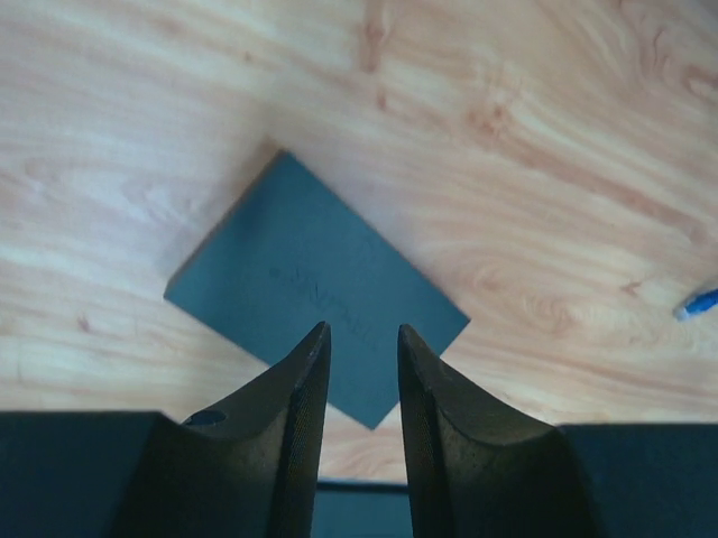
Query: Where along the depth axis is the spot at pixel (519, 353), counting from the camera?
A. 6.7 inches
B. 13.5 inches
C. 27.3 inches
Result: B
Query: Is the spot at pixel (268, 398) more than 2 inches from where the picture was taken?
A. No
B. Yes
Result: B
Query: From this vantage point, how far off is the spot at pixel (594, 196)?
A. 12.5 inches
B. 3.6 inches
C. 1.9 inches
D. 6.7 inches
Result: A
Query: Tell me how far into the scene the spot at pixel (52, 257) sits, measured from the camera.
A. 8.8 inches
B. 14.9 inches
Result: A
Query: depth of the spot at pixel (183, 26)
A. 8.3 inches
B. 13.9 inches
Result: A
Query: Has the spot at pixel (291, 131) got more than 20 inches of space between it and the camera?
A. Yes
B. No
Result: B
Query: What's the distance from my viewpoint to the spot at pixel (155, 30)?
A. 4.3 inches
B. 2.3 inches
C. 1.2 inches
D. 8.2 inches
Result: D
